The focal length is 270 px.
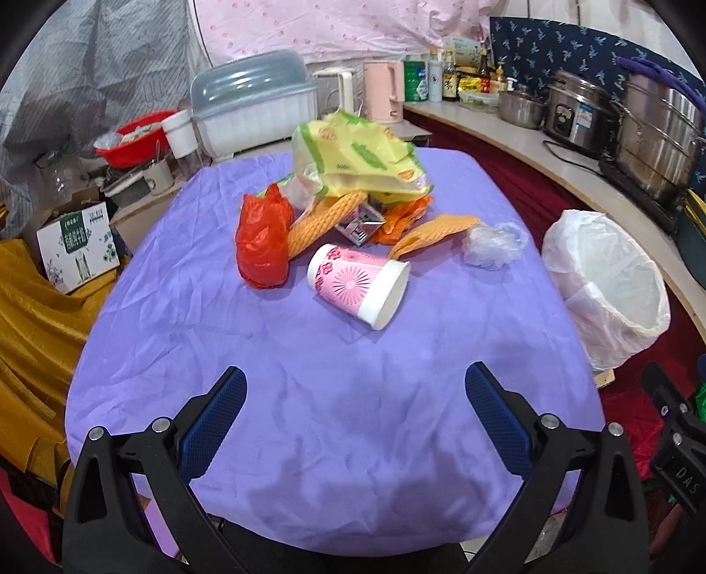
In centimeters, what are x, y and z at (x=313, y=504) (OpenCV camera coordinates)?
(-3.1, 16.6, 15.7)

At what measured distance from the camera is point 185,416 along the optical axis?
69 millimetres

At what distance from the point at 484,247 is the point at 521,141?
56.8 cm

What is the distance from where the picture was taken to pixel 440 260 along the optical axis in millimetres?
320

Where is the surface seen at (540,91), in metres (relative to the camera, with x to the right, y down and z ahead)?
(0.835, -0.874, 0.757)

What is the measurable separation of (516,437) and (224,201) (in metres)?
0.526

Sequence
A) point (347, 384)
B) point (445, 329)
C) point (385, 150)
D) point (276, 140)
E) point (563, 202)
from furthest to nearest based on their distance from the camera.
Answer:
point (276, 140) → point (563, 202) → point (385, 150) → point (445, 329) → point (347, 384)

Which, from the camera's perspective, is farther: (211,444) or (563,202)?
(563,202)

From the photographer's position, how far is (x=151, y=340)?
0.256 m

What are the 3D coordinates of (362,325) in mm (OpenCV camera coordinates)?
(8, 37, 264)

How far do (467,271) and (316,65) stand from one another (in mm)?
955

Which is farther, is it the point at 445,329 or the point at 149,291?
the point at 149,291

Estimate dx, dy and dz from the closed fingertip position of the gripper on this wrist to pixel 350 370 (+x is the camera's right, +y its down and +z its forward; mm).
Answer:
(-3, 39, 103)

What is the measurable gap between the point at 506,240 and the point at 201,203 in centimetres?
51.7

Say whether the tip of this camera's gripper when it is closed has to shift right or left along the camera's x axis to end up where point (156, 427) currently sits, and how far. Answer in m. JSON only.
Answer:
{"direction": "left", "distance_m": 0.062}

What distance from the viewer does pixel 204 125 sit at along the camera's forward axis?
1.934 feet

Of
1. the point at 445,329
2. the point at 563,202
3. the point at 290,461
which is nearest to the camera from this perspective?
the point at 290,461

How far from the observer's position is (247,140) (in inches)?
27.15

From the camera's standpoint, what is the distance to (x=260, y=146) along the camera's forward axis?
74.2 centimetres

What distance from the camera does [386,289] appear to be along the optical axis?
23.0 centimetres

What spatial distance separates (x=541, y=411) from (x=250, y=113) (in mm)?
887

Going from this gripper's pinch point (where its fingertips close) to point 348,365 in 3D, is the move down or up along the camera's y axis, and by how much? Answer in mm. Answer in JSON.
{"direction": "down", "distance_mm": 36}

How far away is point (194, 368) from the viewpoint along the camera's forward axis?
235 millimetres

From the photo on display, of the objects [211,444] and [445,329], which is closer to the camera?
[211,444]

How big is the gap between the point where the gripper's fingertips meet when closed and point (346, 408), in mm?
104

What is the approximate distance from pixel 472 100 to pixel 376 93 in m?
0.366

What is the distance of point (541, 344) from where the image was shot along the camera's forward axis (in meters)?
0.235
